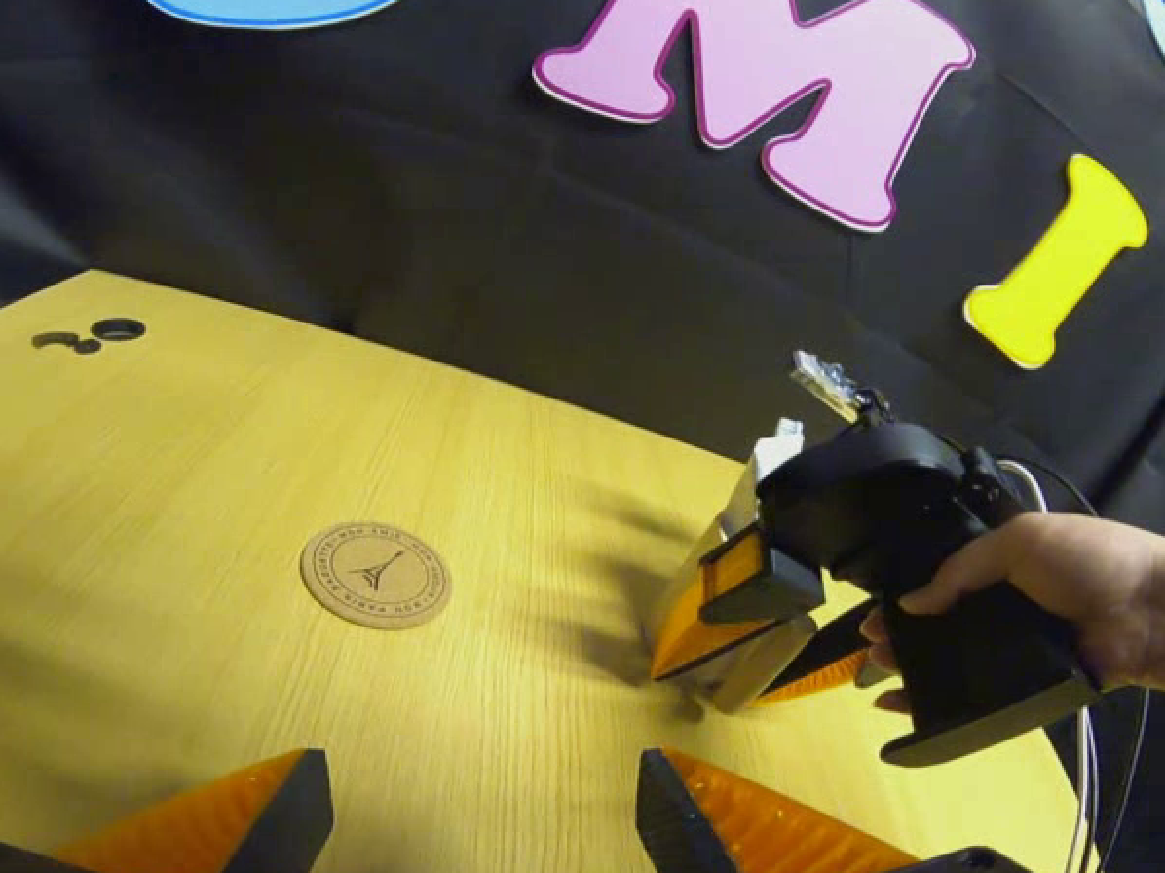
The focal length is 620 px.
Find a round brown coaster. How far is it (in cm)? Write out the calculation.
Position in the image: (378, 577)
Opposite edges: (303, 551), (444, 598)
Span in the image = sqrt((444 - 303)**2 + (598 - 551)**2) = 149 px
Actual span ~ 9.1 cm
Depth = focal length * actual span / span in the image = 620 * 9.1 / 149 = 37.9 cm
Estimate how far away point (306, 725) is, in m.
0.268
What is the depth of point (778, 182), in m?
0.424
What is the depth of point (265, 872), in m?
0.100
